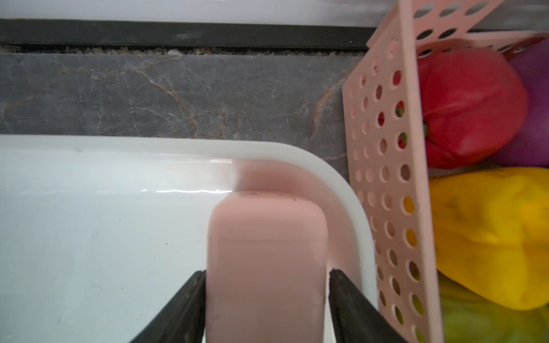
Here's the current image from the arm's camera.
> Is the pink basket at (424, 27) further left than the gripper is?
No.
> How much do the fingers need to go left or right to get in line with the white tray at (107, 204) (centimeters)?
Looks like 12.6cm left.
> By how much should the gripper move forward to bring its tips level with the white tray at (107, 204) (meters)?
0.058m in the pointing direction.
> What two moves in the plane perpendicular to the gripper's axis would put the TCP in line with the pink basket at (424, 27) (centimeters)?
It's 8.9cm right and 10.7cm up.
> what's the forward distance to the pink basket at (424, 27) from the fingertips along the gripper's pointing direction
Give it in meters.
About 0.071m along the axis.
